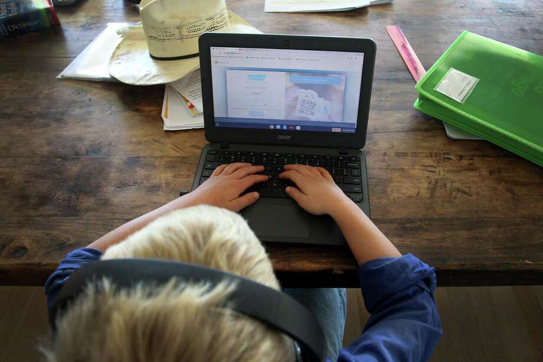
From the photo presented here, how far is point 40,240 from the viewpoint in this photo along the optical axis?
2.19 feet

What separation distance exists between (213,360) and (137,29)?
101 cm

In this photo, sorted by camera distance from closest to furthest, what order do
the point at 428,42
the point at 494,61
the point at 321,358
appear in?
the point at 321,358 → the point at 494,61 → the point at 428,42

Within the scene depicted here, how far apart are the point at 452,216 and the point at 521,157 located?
0.24m

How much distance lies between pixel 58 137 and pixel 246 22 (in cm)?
64

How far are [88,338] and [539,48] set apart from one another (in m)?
1.28

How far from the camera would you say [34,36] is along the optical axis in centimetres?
114

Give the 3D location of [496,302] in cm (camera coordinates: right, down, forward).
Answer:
(78, 42, 126)

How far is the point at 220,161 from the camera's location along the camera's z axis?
0.77m

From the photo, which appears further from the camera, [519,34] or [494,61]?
[519,34]

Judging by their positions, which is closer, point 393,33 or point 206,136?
point 206,136

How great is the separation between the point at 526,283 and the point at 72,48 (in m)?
1.29

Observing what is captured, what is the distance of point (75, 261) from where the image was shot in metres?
0.58

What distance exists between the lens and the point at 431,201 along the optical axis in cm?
71

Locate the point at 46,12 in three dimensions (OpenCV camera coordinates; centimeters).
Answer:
(-71, -53, 114)

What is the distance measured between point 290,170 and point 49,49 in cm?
87

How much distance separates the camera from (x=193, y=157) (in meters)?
0.80

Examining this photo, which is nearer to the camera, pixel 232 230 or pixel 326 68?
pixel 232 230

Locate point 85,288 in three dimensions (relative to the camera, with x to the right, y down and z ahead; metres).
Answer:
(-0.16, 0.09, 0.31)

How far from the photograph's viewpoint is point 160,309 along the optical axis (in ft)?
0.91

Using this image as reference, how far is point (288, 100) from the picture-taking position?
751mm

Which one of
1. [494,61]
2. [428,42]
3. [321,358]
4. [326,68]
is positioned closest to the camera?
[321,358]

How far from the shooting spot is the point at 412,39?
1082mm
